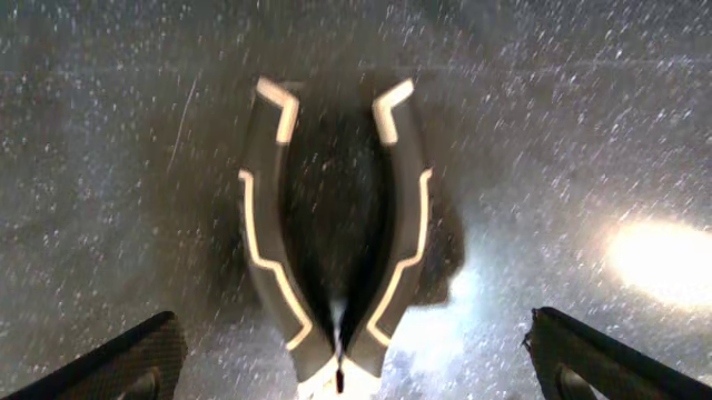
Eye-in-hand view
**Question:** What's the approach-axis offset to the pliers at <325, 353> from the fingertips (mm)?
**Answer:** 7 mm

